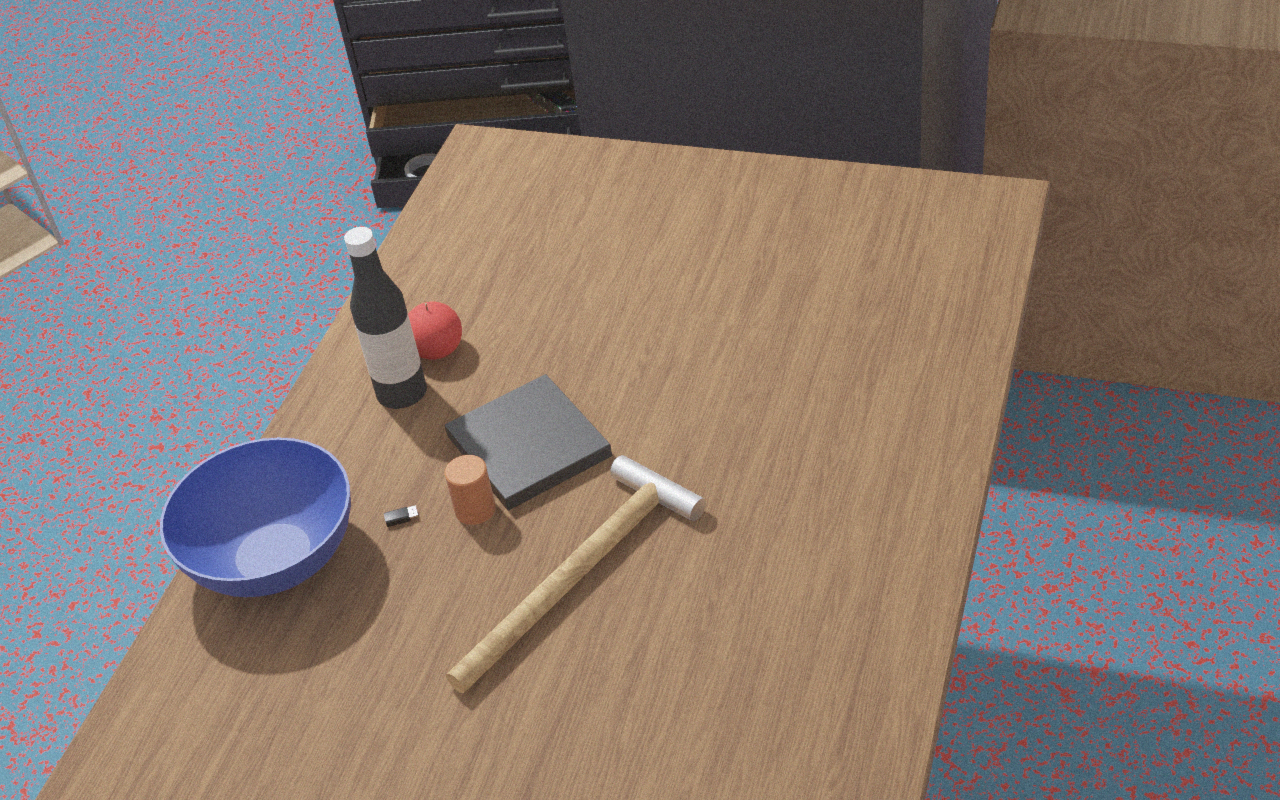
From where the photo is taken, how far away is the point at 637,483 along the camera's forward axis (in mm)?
1774

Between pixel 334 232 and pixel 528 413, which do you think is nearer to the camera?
pixel 528 413

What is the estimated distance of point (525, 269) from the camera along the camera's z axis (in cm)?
208.0

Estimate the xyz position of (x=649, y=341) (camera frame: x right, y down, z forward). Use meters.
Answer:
(0.011, -0.069, 1.962)

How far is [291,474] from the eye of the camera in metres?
1.81

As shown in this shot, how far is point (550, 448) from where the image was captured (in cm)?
182.4

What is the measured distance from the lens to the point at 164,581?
2896 millimetres

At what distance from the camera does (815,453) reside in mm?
1807

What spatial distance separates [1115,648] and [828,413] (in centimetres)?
99.0

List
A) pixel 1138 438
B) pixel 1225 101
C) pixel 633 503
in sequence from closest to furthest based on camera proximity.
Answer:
1. pixel 633 503
2. pixel 1225 101
3. pixel 1138 438

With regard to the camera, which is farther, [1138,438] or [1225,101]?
[1138,438]

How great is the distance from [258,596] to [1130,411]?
178.4 cm

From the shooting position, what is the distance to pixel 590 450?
1816 millimetres

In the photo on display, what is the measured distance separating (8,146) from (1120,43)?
261.2 cm

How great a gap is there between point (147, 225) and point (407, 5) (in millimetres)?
776

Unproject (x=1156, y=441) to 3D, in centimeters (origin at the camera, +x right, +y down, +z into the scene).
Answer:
(89.6, 7.2, 289.7)

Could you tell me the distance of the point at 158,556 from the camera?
2.94 m
